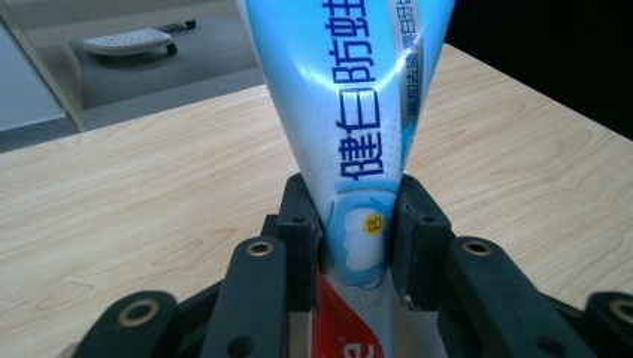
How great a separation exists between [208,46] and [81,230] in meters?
1.795

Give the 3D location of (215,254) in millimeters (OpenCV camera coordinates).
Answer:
(-72, 54, 231)

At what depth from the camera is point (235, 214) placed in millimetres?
257

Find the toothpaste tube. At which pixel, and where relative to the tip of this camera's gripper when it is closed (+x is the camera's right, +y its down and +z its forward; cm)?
[351,134], offset (-0.1, -1.8, -3.4)

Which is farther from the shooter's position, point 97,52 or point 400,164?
point 97,52

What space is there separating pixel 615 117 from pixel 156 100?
1.636 m

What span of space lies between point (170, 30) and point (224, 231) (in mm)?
2118

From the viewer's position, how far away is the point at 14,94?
3.684ft

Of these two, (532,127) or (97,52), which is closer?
(532,127)

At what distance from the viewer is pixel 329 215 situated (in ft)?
0.281

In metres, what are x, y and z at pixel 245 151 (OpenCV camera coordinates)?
(-0.068, -0.026, 0.308)

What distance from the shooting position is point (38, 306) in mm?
205

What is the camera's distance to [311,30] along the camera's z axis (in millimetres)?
76

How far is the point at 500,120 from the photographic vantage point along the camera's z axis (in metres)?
0.343

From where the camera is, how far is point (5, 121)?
116.1 cm

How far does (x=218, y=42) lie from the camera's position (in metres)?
1.846

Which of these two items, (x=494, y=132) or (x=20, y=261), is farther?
(x=494, y=132)

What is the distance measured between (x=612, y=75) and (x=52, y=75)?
5.776ft
